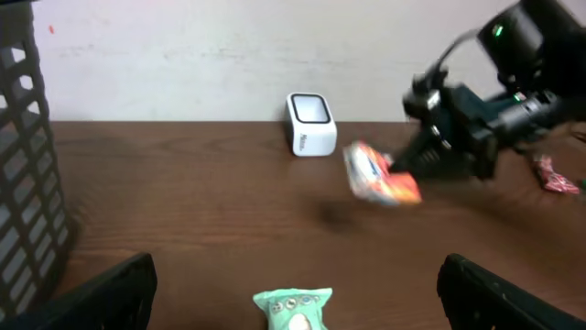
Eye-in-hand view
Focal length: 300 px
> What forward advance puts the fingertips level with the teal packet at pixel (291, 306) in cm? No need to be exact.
14
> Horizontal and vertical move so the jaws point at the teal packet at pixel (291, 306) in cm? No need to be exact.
left 0 / down 19
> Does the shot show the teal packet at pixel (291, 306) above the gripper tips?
no
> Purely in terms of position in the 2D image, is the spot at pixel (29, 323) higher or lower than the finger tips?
lower
